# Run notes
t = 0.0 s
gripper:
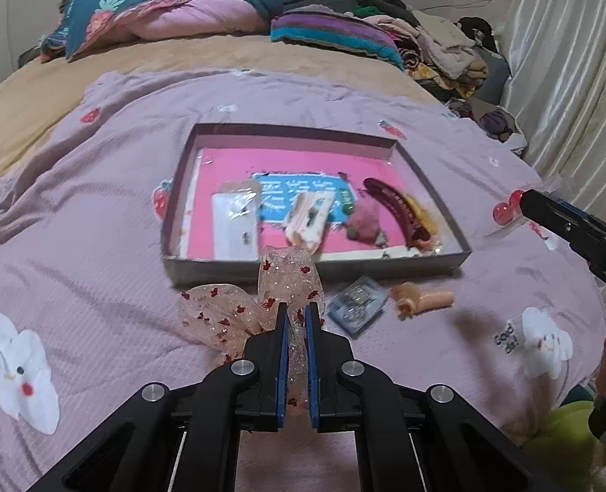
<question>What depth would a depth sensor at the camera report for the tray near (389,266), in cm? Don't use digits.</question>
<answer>twenty-five centimetres</answer>
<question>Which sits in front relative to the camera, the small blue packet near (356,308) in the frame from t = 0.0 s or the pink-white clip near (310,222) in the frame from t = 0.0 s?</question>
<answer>the small blue packet</answer>
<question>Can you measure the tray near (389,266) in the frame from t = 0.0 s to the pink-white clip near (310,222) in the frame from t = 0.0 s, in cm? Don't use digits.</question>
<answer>eight centimetres</answer>
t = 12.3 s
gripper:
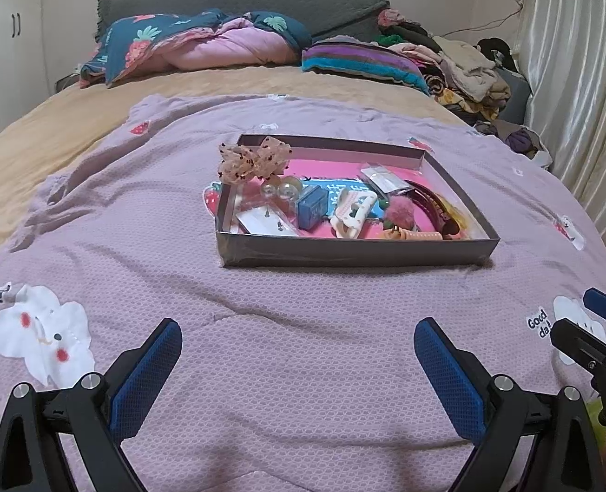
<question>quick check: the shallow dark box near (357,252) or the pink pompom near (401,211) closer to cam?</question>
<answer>the shallow dark box</answer>
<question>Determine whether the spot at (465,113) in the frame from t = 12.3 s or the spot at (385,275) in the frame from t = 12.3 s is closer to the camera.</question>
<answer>the spot at (385,275) in the frame from t = 12.3 s</answer>
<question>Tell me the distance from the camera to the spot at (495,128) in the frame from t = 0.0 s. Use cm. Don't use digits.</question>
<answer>one hundred twenty-nine centimetres</answer>
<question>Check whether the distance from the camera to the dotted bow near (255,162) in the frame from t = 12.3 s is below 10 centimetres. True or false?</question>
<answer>false</answer>
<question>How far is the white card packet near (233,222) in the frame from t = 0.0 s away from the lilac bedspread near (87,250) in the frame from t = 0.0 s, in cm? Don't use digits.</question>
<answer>fifteen centimetres</answer>
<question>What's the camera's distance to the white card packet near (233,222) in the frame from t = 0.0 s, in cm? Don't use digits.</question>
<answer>twenty-five centimetres</answer>
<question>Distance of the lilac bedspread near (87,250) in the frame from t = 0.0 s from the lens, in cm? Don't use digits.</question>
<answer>twenty-two centimetres</answer>
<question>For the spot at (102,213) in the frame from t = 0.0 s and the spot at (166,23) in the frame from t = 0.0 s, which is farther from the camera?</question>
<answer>the spot at (166,23) in the frame from t = 0.0 s</answer>
